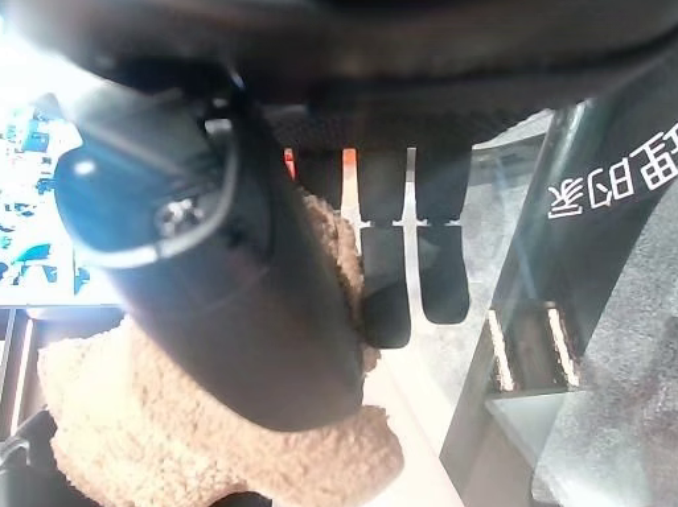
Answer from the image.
Now determine: the spot at <247, 271> or the spot at <646, 210>, which is farther from the camera?
spot at <646, 210>
Measure the straight-line distance from the spot at <247, 271> to the spot at <270, 481>. Give it in centimeters.
6.2
What's the z-distance of the spot at <202, 394> from the camera, in centimeters?
9.0
Range to the spot at <611, 457>, in centimeters?
25.1
Estimate the distance that separates the spot at <202, 394> and the spot at <218, 387>. Give it in centimeters.
1.4
For this image, determine the depth of the spot at <336, 461>. Give it in centimeters.
9.8
